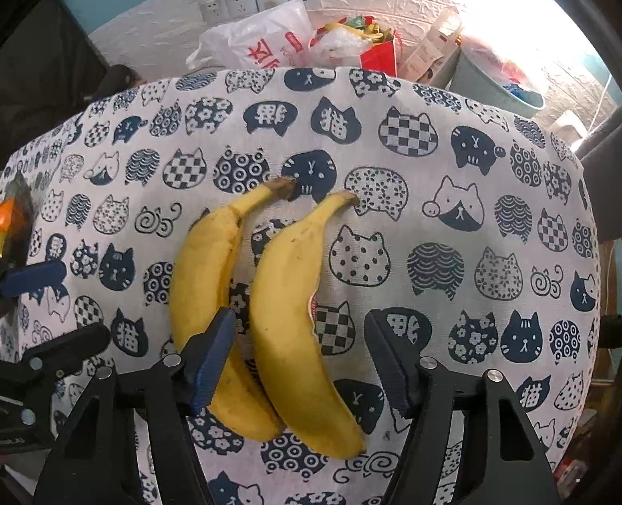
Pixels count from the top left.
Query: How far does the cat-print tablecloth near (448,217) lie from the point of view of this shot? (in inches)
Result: I'd say 5.7 in.
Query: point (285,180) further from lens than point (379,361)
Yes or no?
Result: Yes
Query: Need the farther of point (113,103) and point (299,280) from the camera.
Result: Point (113,103) is further.
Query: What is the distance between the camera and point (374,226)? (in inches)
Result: It's about 5.8 in away.
